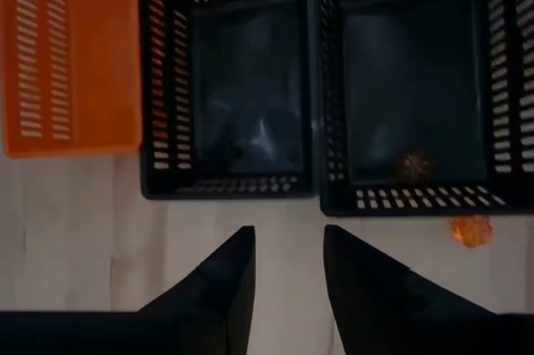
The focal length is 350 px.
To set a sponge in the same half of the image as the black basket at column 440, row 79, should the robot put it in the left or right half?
right
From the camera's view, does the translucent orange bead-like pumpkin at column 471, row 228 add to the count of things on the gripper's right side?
yes
